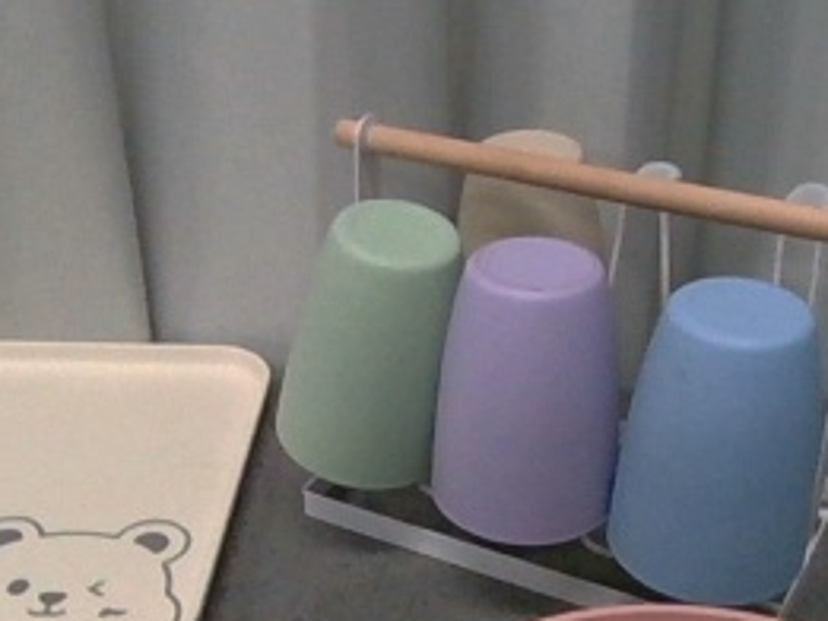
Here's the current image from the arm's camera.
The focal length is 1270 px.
max dimension of the green cup at [353, 419]: 0.122 m.
